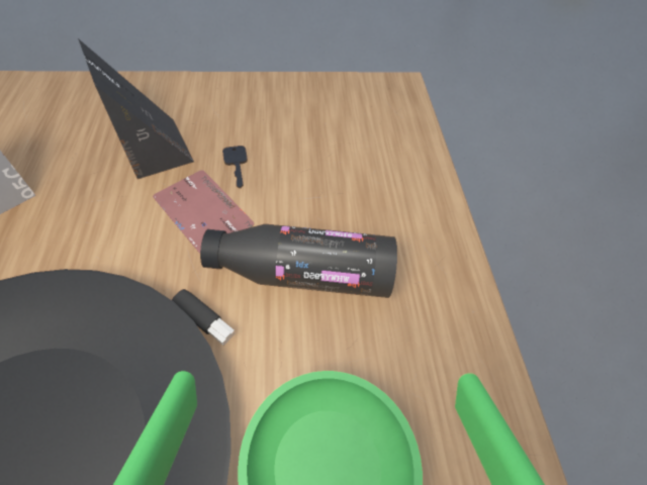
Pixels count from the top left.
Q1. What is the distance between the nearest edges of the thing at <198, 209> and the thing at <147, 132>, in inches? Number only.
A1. 0.6

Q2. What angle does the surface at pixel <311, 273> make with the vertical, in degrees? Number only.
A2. 32

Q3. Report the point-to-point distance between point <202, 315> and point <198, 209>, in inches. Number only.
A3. 4.4

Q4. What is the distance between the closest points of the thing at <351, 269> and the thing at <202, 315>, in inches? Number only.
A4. 0.8

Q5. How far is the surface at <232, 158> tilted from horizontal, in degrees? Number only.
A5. 2

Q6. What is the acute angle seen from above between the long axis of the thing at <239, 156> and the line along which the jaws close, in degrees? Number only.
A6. 77

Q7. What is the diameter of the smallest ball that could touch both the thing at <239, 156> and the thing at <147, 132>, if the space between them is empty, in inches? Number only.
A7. 1.1

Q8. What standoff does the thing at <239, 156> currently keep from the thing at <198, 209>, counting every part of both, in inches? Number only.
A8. 0.5

